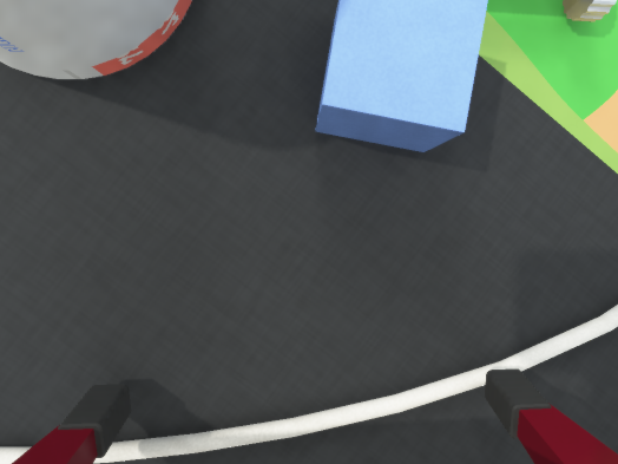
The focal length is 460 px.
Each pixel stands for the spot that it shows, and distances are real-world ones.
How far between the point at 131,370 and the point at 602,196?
15.7 centimetres

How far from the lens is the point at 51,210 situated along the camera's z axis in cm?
13.9

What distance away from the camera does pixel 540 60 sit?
0.142 metres

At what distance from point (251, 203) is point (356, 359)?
0.058 meters

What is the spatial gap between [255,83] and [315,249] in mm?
53

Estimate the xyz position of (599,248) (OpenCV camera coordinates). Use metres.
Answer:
(0.094, 0.005, 0.144)

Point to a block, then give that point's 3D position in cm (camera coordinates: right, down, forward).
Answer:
(401,57), at (2.2, -4.1, 10.6)

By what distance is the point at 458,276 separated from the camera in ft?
0.469

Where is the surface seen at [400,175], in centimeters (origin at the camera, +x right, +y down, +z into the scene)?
(2.8, -1.8, 14.1)

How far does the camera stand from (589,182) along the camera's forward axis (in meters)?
0.143

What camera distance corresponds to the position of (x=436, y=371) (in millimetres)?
144

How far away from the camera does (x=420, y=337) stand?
0.143 m

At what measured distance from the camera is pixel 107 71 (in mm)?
131

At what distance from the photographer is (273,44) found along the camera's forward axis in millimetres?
139

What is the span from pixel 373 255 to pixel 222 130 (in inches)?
2.33
